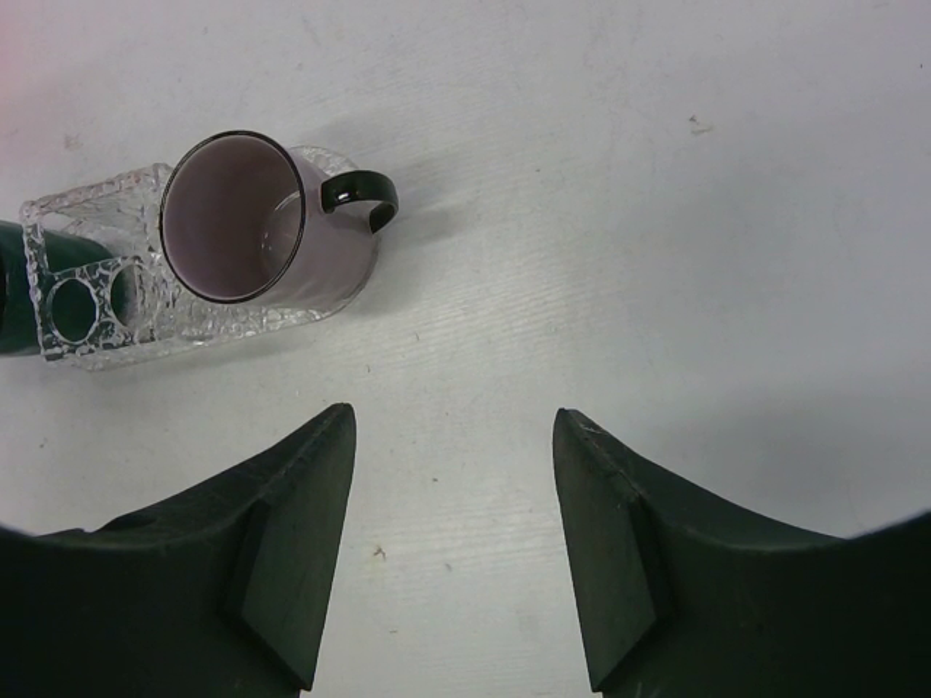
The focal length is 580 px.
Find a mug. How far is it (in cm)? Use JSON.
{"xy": [256, 226], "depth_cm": 36.1}
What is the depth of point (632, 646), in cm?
8.2
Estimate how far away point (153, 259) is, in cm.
31.2
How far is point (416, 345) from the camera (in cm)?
35.4
